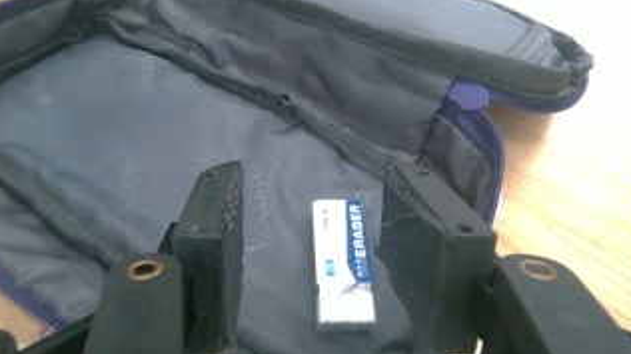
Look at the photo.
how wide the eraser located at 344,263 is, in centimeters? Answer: Approx. 1.7 centimeters
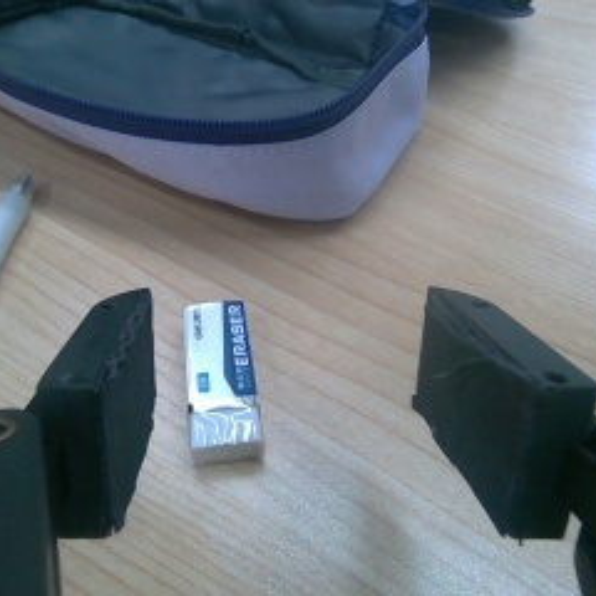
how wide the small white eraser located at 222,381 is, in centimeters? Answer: Approx. 1.7 centimeters
